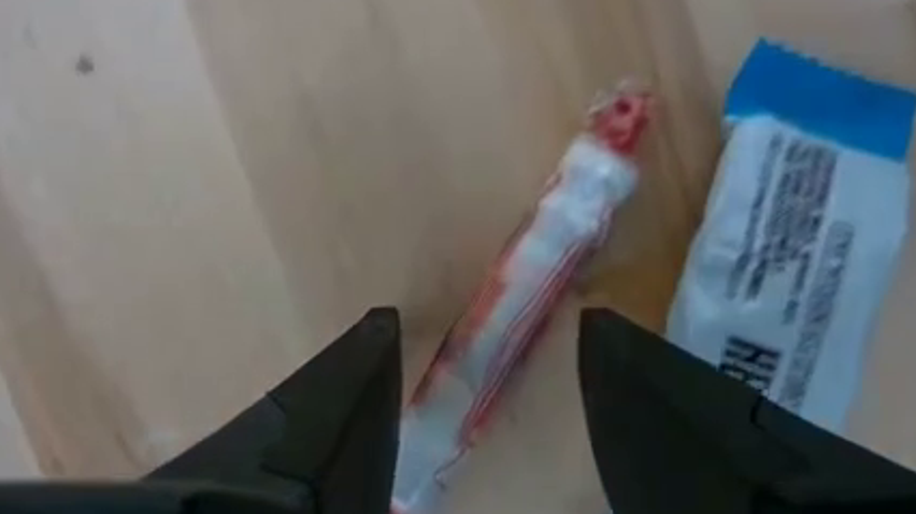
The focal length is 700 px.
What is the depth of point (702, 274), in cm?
10.8
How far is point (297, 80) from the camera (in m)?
0.108
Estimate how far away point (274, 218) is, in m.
0.109
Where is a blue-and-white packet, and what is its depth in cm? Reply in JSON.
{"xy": [794, 261], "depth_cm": 10.8}
